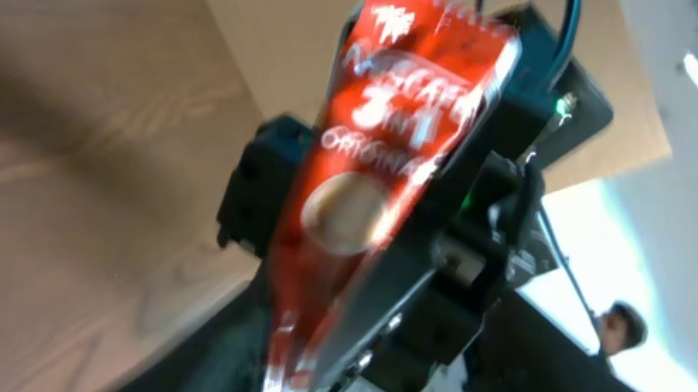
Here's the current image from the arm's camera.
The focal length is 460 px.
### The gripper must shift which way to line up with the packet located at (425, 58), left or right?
right

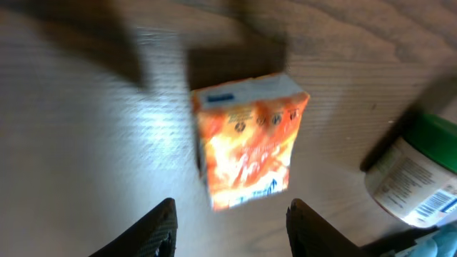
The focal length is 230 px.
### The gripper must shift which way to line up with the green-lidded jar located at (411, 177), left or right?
right

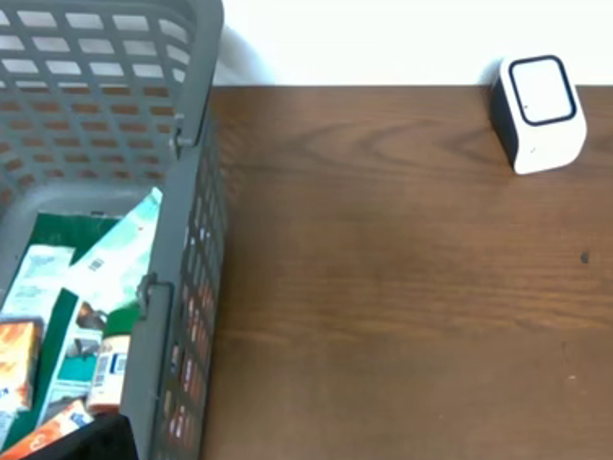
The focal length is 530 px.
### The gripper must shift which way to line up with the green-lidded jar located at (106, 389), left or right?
left

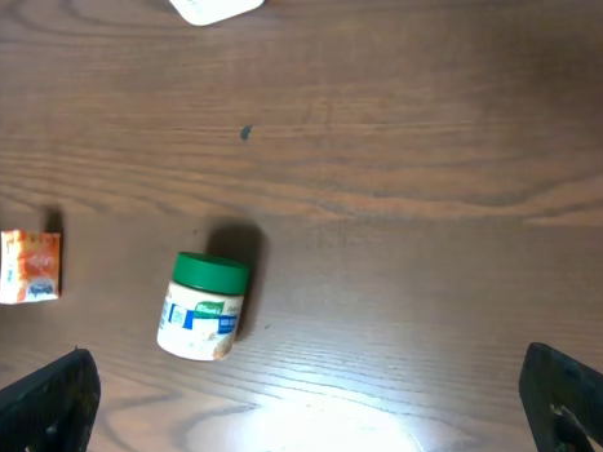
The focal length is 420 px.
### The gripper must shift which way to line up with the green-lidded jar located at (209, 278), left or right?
left

